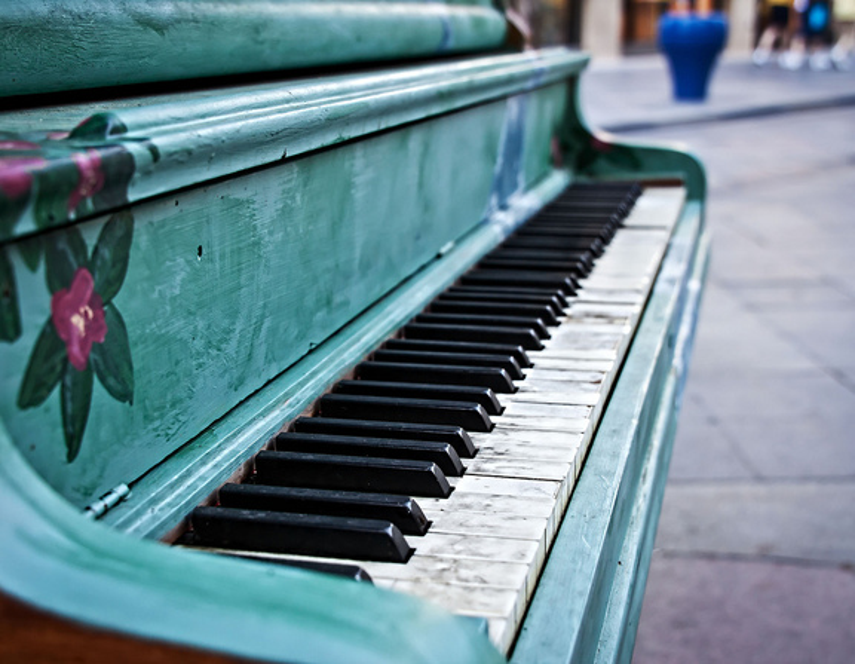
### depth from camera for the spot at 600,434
1.60 m

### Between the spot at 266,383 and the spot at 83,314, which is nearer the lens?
The spot at 83,314

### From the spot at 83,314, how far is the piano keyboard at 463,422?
0.47 m

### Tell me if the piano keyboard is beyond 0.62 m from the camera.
Yes

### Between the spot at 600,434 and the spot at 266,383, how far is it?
0.36 m

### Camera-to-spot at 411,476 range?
1.40 m

